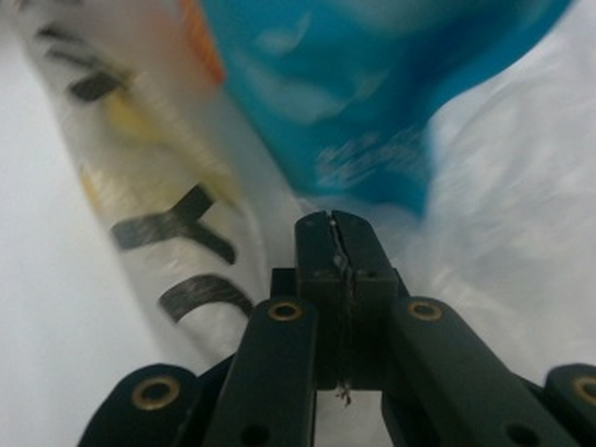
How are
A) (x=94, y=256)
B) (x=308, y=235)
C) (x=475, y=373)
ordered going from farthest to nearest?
(x=94, y=256) → (x=308, y=235) → (x=475, y=373)

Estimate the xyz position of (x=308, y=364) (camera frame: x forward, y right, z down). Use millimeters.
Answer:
(60, 2, 21)

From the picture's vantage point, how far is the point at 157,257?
0.094m

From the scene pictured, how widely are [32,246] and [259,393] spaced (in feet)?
0.416

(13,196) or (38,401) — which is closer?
(38,401)

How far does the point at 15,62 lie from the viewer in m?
0.197

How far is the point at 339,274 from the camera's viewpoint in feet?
0.268

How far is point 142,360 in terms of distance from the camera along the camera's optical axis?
0.118 m

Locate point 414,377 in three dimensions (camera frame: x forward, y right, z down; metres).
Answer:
(0.062, 0.018, 0.024)

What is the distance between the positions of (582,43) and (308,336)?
17.3 centimetres

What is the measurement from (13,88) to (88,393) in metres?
0.153

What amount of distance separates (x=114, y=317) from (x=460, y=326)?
0.338ft

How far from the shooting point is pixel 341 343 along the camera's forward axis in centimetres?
8.0

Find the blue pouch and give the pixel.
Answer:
(367, 84)

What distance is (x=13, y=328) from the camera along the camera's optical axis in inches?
5.05

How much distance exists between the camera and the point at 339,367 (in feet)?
0.266

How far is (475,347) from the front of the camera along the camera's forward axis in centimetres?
6.3

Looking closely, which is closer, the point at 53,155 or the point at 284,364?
the point at 284,364

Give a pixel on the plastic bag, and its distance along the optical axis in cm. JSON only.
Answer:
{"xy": [170, 243], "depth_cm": 9.5}
